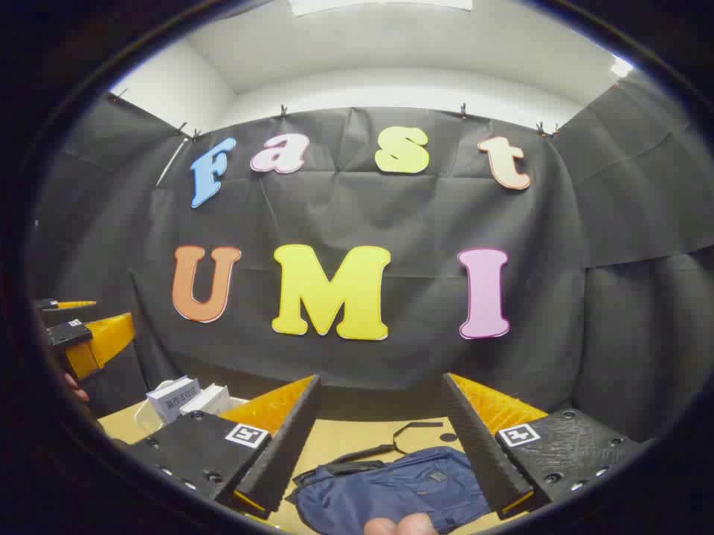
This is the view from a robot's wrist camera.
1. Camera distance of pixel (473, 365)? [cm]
62.9
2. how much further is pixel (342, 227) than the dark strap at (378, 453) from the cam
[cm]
26.5
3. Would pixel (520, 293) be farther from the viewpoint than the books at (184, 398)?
Yep
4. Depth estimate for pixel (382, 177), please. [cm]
78.7
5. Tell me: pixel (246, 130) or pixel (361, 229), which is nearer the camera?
pixel (361, 229)
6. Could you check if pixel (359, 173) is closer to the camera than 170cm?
Yep
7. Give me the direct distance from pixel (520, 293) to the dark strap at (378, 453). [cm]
70.7
